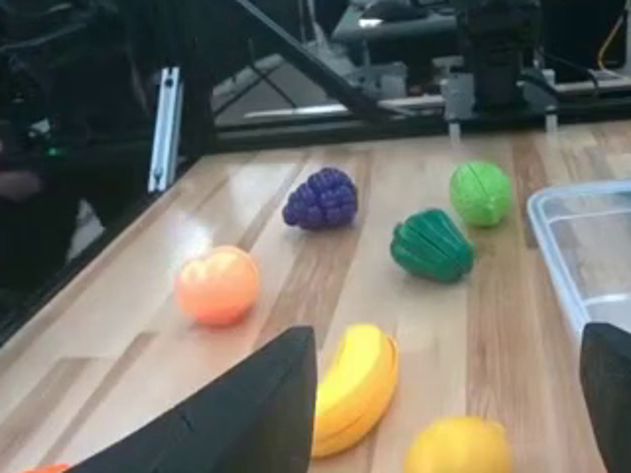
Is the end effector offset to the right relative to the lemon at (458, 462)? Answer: No.
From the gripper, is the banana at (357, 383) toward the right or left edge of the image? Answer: Left.
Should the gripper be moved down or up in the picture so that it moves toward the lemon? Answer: Down.
